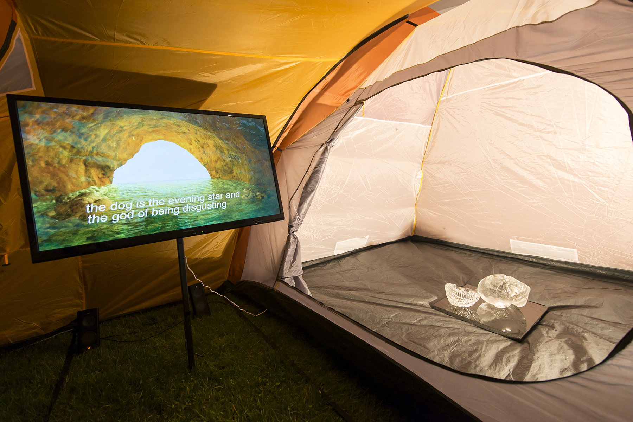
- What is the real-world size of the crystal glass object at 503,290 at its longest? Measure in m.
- 0.253 m
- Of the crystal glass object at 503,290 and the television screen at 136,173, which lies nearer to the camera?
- the television screen
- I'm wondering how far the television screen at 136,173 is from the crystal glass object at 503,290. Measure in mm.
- 1736 mm
